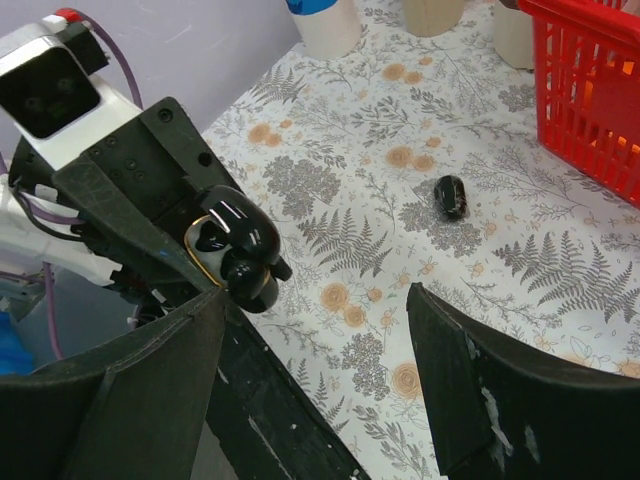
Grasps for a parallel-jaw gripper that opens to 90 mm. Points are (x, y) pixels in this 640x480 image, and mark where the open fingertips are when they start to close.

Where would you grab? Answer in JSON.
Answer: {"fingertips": [[427, 204], [473, 197]]}

